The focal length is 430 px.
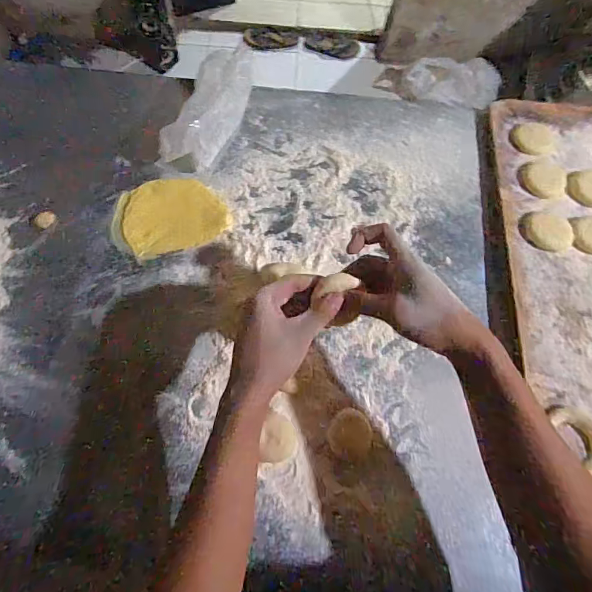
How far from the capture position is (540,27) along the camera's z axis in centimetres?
158.8

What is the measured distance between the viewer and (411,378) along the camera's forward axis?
55.3 cm

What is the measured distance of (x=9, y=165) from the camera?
1.865ft

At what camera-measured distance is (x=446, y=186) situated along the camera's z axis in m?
0.622

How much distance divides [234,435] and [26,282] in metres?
0.345

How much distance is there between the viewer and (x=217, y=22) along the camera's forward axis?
5.940 ft

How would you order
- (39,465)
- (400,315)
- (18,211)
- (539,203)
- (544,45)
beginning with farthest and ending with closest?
1. (544,45)
2. (539,203)
3. (18,211)
4. (39,465)
5. (400,315)

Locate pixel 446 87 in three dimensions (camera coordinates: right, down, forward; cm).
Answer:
(59.1, -83.8, 165.4)

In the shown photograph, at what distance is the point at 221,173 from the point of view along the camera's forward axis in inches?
23.59

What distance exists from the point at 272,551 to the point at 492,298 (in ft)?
1.272

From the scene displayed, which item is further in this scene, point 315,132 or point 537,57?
point 537,57

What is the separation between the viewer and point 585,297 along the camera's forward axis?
1.881 feet

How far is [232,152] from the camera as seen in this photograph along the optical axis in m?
0.607

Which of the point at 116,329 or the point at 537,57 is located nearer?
the point at 116,329

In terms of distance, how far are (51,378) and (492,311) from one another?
54.9 centimetres

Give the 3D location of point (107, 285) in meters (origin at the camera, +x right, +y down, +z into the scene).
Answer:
(-0.243, -0.018, 0.535)

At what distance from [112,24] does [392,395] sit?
1.583 m

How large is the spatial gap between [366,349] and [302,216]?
192 millimetres

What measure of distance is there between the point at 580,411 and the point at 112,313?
545 mm

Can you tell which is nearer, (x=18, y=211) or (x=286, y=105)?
(x=18, y=211)

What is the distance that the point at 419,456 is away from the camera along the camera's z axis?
0.534m

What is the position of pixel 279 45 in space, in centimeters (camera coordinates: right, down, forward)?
(-7.5, -112.2, 175.2)

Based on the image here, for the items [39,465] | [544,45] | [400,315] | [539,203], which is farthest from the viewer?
[544,45]
